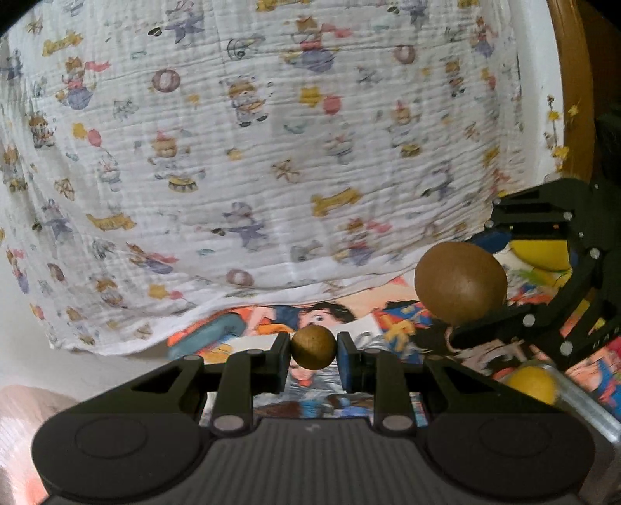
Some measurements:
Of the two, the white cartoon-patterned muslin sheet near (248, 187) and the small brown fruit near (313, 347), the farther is the white cartoon-patterned muslin sheet.
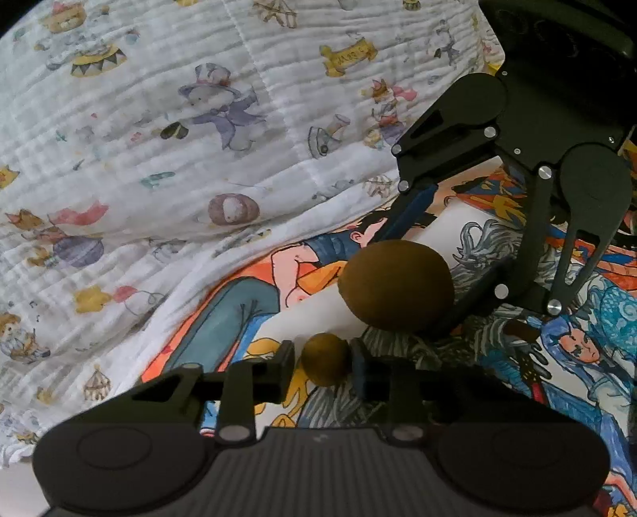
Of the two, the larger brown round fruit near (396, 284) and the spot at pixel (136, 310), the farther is the spot at pixel (136, 310).
